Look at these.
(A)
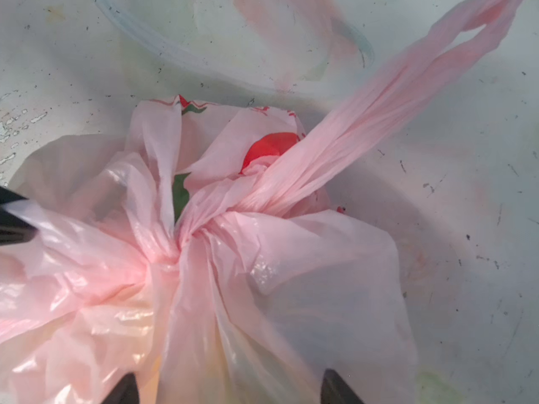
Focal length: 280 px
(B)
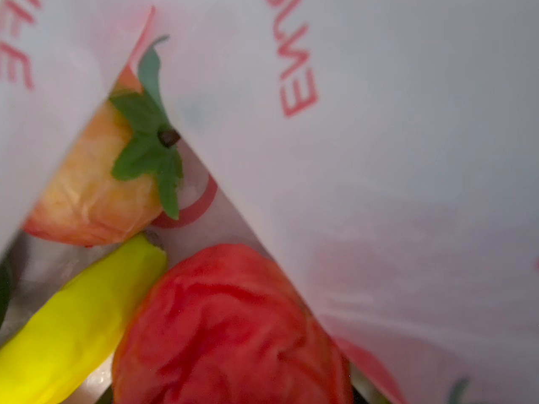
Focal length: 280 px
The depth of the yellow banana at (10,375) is 0.08 metres.
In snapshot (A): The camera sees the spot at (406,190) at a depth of 0.26 metres.
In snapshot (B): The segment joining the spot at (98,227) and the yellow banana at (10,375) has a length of 0.06 metres.
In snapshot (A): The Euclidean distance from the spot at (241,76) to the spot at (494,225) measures 0.24 metres.
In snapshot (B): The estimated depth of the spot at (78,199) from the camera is 0.08 metres.
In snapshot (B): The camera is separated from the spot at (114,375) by 0.07 metres.
